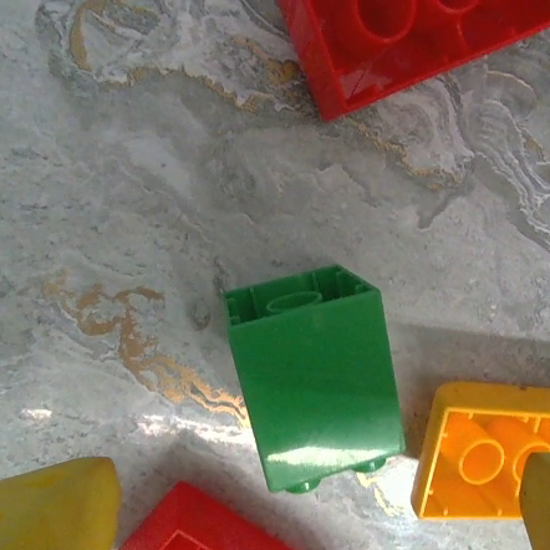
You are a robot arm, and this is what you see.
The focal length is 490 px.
Prompt: If the two vertical halves of the frame changed places, would the red brick at <429, 37> be found to the left of the centre line?
Response: yes

Prompt: If you were moving the red brick at <429, 37> instead, would you move it left or right, as the camera sees it, to put it dead centre?
Response: left

Prompt: Suppose you tipped the photo onto its side so its top edge faced right. Which of the red brick at <429, 37> or the green brick at <312, 373> would sit nearer the right edge?
Response: the red brick

